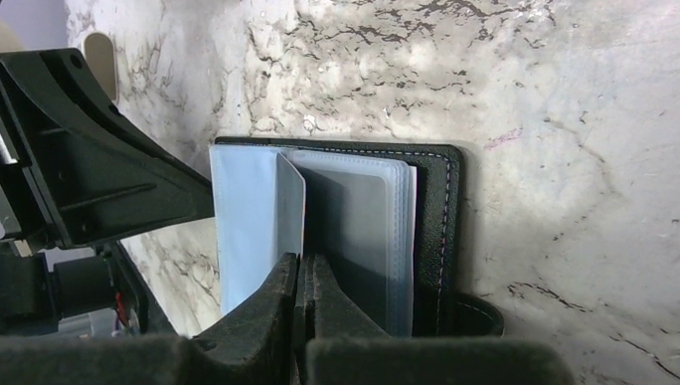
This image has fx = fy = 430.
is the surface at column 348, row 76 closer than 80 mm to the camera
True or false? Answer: False.
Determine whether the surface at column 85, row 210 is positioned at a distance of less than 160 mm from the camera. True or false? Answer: False.
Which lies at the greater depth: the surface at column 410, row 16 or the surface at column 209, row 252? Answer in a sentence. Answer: Comparing how far the surface at column 410, row 16 and the surface at column 209, row 252 are from the camera, the farther is the surface at column 209, row 252.
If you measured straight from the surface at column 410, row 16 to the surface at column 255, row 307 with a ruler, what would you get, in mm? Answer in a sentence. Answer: The vector from the surface at column 410, row 16 to the surface at column 255, row 307 has a length of 93 mm.
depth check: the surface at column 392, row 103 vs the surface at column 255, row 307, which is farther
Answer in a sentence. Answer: Looking at the surface at column 392, row 103 and the surface at column 255, row 307, the one further back is the surface at column 392, row 103.
